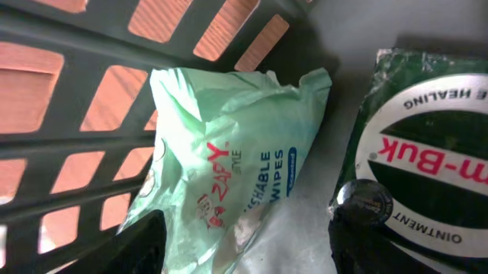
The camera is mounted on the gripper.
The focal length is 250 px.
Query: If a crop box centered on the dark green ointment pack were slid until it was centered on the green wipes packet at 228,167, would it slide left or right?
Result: Left.
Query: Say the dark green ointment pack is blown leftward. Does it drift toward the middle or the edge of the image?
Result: The middle.
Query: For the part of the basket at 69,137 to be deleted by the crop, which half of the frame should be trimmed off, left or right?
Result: Left.
